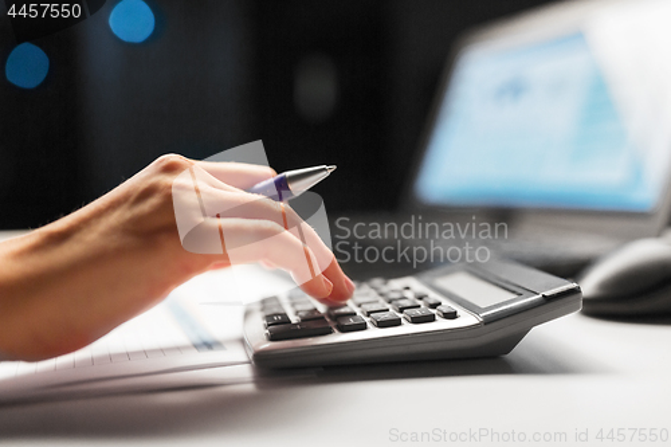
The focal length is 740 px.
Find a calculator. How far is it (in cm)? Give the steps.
Pixel: (411, 317)
Edges: (244, 338), (580, 295)
Apparent size = sqrt((580 - 244)^2 + (338 - 295)^2) = 339 px
Real size: about 17.3 cm
Depth = focal length * real size / apparent size = 740 * 17.3 / 339 = 37.8 cm
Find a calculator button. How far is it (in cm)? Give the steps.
Pixel: (299, 330)
Edges: (266, 333), (330, 326)
Apparent size = sqrt((330 - 266)^2 + (333 - 326)^2) = 64 px
Real size: about 3.3 cm
Depth = focal length * real size / apparent size = 740 * 3.3 / 64 = 38.2 cm
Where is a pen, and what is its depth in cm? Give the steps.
Pixel: (291, 183)
Edges: (247, 191), (334, 169)
Apparent size = sqrt((334 - 247)^2 + (191 - 169)^2) = 90 px
Real size: about 5.2 cm
Depth = focal length * real size / apparent size = 740 * 5.2 / 90 = 42.8 cm
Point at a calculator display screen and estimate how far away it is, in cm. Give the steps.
Pixel: (474, 289)
Edges: (435, 278), (515, 297)
Apparent size = sqrt((515 - 435)^2 + (297 - 278)^2) = 82 px
Real size: about 4.8 cm
Depth = focal length * real size / apparent size = 740 * 4.8 / 82 = 43.3 cm
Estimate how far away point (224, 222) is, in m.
0.39
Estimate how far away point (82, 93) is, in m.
0.57
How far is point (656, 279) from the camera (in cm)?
44.3
